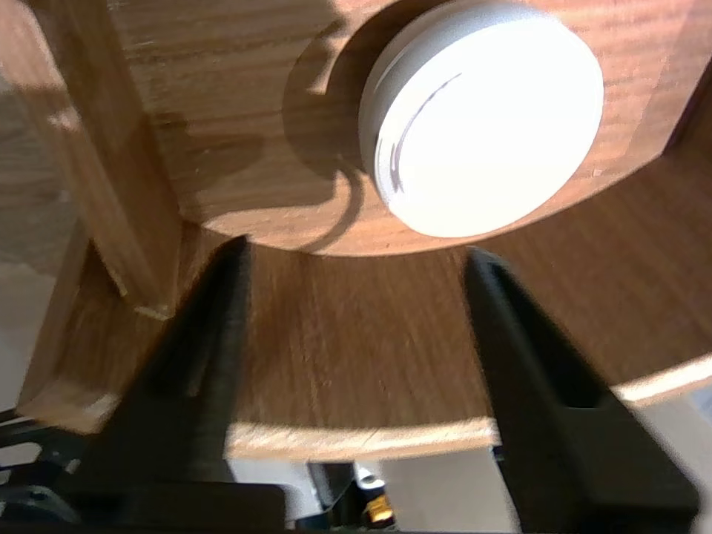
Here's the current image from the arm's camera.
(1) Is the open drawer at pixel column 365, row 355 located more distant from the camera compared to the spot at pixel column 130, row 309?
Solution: Yes
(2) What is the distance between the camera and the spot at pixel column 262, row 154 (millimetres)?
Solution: 215
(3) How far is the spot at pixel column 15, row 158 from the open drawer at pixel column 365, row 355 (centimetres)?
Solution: 72.5
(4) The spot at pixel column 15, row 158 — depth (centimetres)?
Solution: 68.6
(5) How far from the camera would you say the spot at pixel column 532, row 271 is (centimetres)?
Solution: 25.7
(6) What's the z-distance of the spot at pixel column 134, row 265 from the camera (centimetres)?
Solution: 16.1
